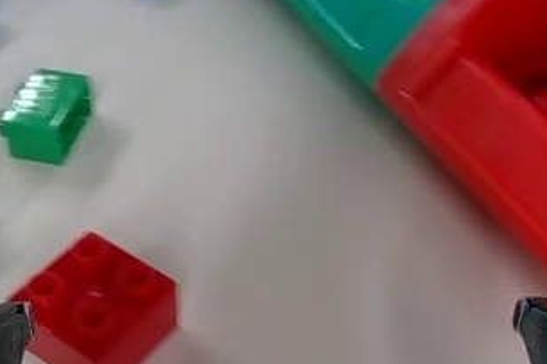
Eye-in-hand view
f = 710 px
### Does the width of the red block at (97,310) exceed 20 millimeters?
Yes.

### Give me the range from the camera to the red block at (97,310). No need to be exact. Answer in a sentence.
The photo places the red block at (97,310) at a depth of 174 millimeters.

